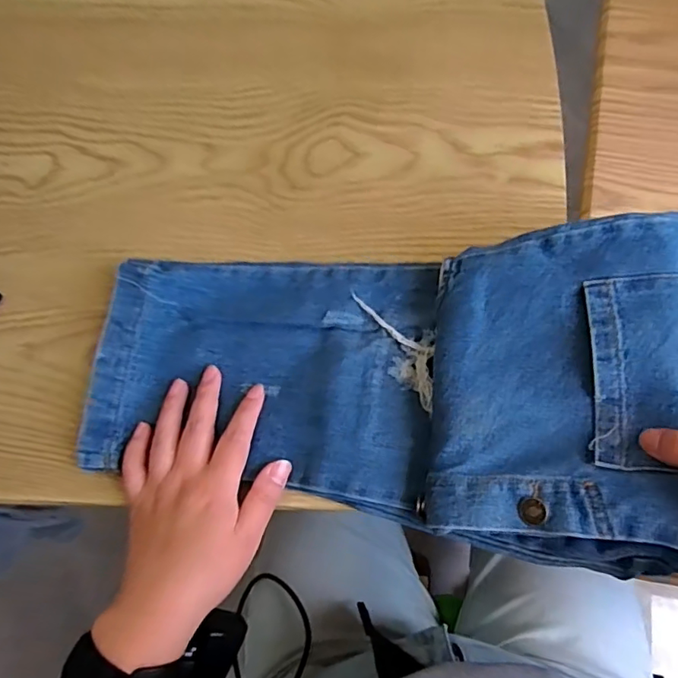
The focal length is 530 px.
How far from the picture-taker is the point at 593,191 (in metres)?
0.41

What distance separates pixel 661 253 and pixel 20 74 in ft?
1.83

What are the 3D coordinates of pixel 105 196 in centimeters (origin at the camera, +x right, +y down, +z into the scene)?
(-18.2, -11.1, 48.0)

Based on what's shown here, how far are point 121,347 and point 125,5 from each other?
348 millimetres

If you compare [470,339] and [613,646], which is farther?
[613,646]

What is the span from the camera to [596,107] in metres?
0.45

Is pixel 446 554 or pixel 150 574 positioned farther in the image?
pixel 446 554

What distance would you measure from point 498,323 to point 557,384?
0.180 ft

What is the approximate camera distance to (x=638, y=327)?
0.985 feet

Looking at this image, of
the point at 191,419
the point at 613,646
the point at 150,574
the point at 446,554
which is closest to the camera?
the point at 150,574

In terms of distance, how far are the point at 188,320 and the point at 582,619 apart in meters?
0.45

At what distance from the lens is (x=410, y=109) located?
18.55 inches

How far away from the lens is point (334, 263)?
1.376ft

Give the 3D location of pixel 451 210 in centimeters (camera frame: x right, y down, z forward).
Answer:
(9.3, -10.1, 43.1)

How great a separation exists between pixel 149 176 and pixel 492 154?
281mm

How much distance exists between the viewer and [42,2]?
23.17 inches

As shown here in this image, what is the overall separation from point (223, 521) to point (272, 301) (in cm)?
15.9

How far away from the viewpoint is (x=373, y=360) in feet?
1.23

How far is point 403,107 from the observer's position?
47.4 centimetres

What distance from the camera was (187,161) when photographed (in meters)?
0.48

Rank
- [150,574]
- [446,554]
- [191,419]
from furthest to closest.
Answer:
[446,554] > [191,419] > [150,574]

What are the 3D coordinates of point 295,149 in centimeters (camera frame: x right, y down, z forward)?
(-3.1, -15.5, 47.5)

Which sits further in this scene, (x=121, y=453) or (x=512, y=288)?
(x=121, y=453)
